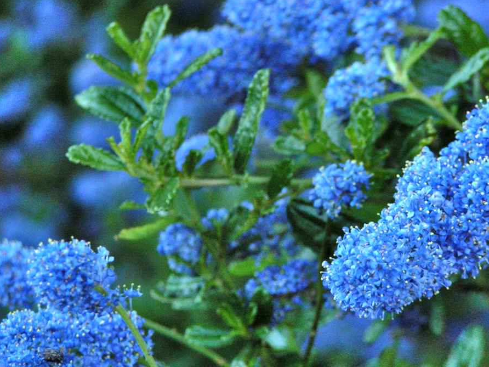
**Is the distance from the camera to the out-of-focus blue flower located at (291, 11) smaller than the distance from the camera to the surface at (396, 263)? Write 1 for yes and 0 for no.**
0

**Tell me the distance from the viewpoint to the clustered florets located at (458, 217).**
33.2 cm

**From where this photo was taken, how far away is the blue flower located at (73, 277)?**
34.7 cm

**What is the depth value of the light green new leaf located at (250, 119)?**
40.7 cm

